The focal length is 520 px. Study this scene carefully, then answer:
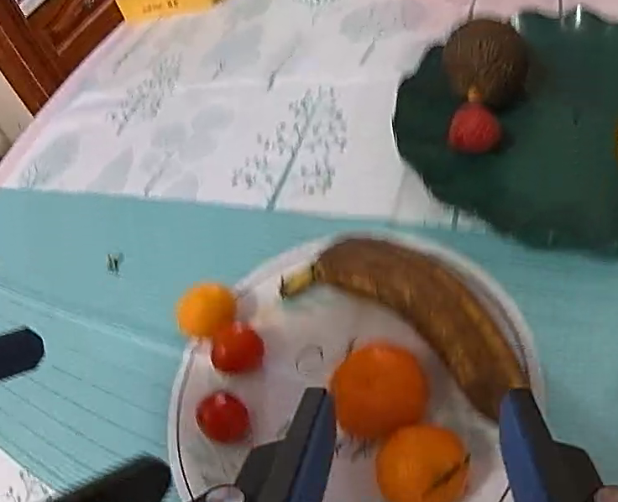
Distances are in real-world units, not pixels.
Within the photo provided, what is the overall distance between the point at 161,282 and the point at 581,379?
0.27 metres

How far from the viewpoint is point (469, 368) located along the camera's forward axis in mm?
212

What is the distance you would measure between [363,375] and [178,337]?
0.467 ft

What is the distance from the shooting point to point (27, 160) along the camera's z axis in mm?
552

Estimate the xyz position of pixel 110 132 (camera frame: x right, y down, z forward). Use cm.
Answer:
(-21.3, -12.3, 50.4)

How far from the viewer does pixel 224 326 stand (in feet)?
0.94

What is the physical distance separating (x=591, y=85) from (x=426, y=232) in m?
0.17

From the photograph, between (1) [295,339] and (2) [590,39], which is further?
(2) [590,39]

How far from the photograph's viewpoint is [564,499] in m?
0.07

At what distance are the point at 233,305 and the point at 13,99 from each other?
1.43m

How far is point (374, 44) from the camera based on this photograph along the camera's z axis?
436mm

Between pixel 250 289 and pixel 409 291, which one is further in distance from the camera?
pixel 250 289

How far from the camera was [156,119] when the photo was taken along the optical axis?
1.581ft

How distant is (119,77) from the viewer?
582 millimetres

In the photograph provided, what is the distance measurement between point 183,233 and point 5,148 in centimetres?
150.8

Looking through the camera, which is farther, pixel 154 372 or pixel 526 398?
pixel 154 372

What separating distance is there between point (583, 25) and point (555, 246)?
21.0cm

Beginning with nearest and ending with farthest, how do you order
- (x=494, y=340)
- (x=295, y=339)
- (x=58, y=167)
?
1. (x=494, y=340)
2. (x=295, y=339)
3. (x=58, y=167)

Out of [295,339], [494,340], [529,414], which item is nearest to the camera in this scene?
[529,414]

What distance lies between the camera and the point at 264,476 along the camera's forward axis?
89 mm

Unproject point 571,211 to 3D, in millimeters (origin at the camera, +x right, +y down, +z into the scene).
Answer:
(146, -24, 261)

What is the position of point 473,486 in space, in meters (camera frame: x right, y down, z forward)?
(0.071, 0.107, 0.206)

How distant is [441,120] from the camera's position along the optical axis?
327 millimetres
